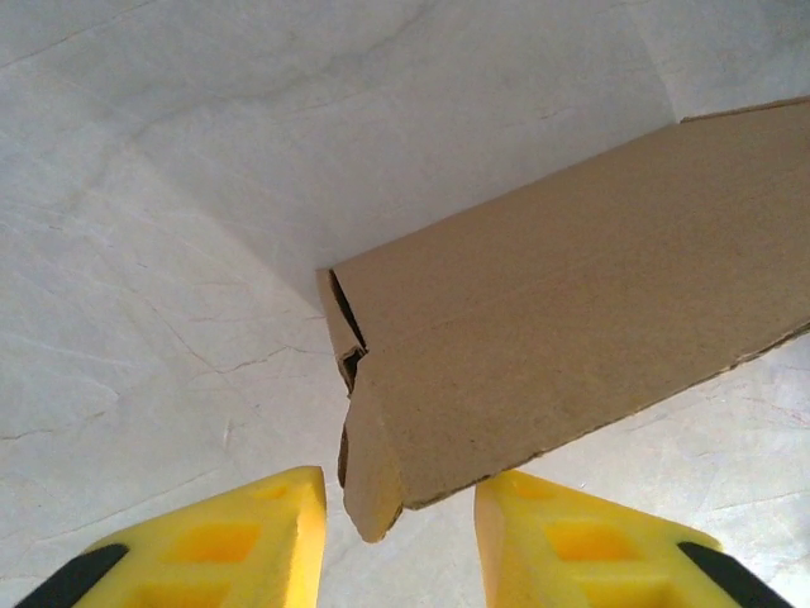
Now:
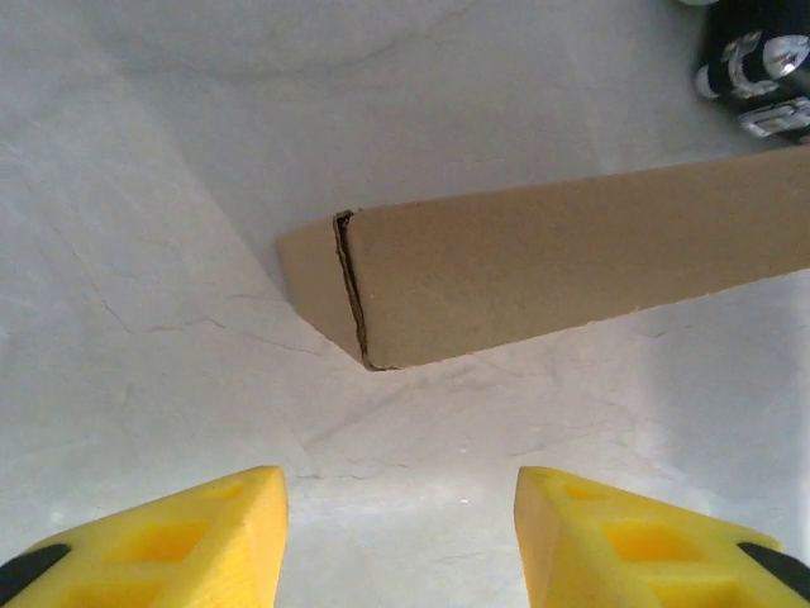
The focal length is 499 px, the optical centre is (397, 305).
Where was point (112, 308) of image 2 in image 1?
[198, 353]
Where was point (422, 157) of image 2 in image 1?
[477, 130]
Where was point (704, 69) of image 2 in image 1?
out of view
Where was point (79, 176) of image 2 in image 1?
[140, 234]
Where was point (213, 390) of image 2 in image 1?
[307, 414]
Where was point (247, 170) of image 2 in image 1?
[296, 189]
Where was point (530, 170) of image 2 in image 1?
[606, 113]
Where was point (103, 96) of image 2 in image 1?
[144, 149]
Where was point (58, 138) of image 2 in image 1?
[114, 201]
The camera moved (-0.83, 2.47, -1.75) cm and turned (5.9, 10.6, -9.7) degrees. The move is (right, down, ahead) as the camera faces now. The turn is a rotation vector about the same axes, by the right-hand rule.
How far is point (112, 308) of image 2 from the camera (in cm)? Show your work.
In image 1: (198, 353)
Lens distortion: small
Corrected for the turn = (198, 353) rotated by (-5.9, -10.6, 9.7) degrees = (67, 366)
Disparity in y = 366 - 308 = 58 px
Pixels from centre = 366 - 305 = 61 px
Depth = (focal length × move down - pixels from centre × move ahead) / disparity = (499 × 2.47 - 61 × (-1.75)) / 58 = (1232.53 - (-106.75)) / 58 = 1339.28 / 58 = 23.1 cm
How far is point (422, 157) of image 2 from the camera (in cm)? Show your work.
In image 1: (477, 130)
Lens distortion: small
Corrected for the turn = (477, 130) rotated by (-5.9, -10.6, 9.7) degrees = (406, 196)
Disparity in y = 196 - 157 = 39 px
Pixels from centre = 196 - 305 = -109 px
Depth = (focal length × move down - pixels from centre × move ahead) / disparity = (499 × 2.47 - (-109) × (-1.75)) / 39 = (1232.53 - 190.75) / 39 = 1041.78 / 39 = 26.7 cm
